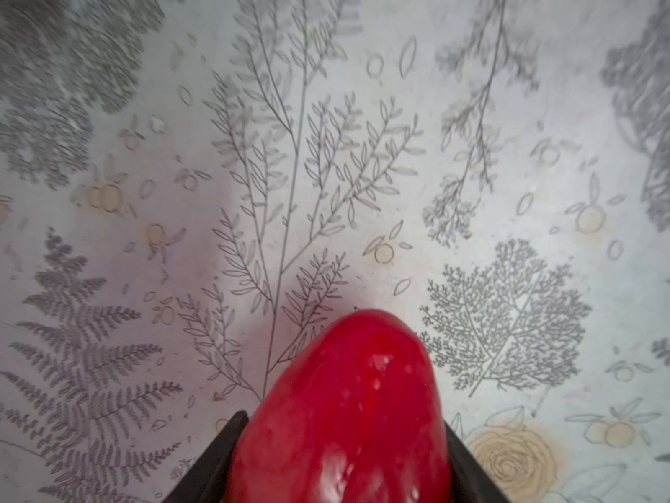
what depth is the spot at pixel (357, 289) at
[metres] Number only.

0.110

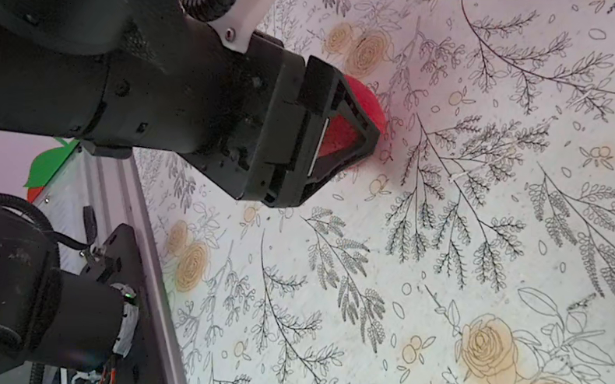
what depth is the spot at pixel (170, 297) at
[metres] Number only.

0.427

